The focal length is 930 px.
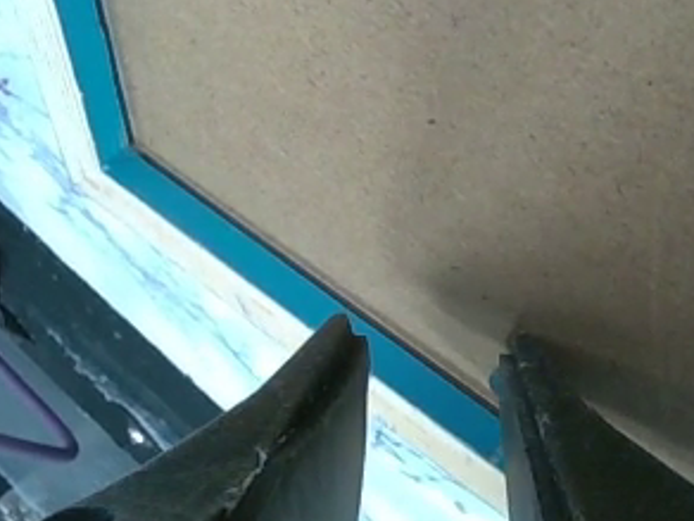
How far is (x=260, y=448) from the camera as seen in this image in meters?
0.095

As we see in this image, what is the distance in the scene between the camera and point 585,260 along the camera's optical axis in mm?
127

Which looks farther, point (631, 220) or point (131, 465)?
point (131, 465)

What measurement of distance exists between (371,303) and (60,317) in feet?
0.769

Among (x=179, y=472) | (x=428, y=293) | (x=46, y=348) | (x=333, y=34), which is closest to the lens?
(x=179, y=472)

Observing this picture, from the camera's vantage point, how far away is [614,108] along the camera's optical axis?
106mm

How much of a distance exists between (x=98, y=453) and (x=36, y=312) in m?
0.106

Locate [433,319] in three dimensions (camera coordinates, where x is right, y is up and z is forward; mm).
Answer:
(15, -10, 164)

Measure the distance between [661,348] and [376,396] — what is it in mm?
71

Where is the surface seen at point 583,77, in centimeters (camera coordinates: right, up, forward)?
(2.8, 2.2, 10.7)

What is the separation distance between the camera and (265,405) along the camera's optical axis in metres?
0.109

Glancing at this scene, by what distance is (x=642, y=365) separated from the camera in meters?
0.133

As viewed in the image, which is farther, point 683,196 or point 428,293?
point 428,293

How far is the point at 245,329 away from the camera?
256 millimetres

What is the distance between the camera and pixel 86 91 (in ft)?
0.644

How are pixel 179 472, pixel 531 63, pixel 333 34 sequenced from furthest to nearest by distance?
pixel 333 34 > pixel 531 63 > pixel 179 472

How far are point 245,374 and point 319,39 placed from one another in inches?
6.08

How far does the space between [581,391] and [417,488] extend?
0.101 m

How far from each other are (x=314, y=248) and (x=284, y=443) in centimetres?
8.5

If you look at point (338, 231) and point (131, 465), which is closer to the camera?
point (338, 231)

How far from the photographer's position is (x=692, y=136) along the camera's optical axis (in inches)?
3.96

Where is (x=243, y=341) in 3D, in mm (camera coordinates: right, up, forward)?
(-28, -22, 262)

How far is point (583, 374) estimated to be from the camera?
5.70 inches
